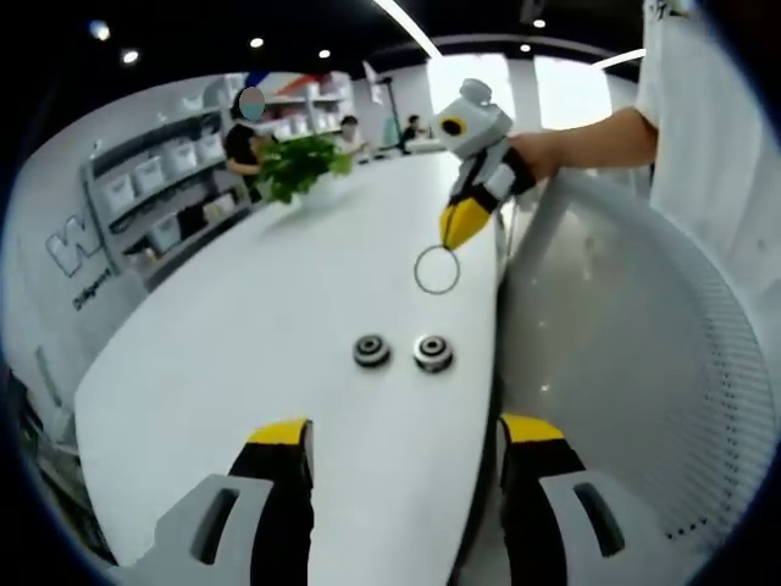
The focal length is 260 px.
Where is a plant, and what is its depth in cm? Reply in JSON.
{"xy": [291, 164], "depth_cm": 70.4}
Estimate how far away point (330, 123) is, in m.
3.22
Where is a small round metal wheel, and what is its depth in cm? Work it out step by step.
Position in the image: (432, 353)
Endpoints: (414, 354), (453, 354)
Size in the image = 453 - 414 = 39 px
Real size: about 4.1 cm
Distance from the camera = focal length * real size / size in the image = 260 * 4.1 / 39 = 27.3 cm
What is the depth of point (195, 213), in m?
1.74
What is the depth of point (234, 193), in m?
2.30
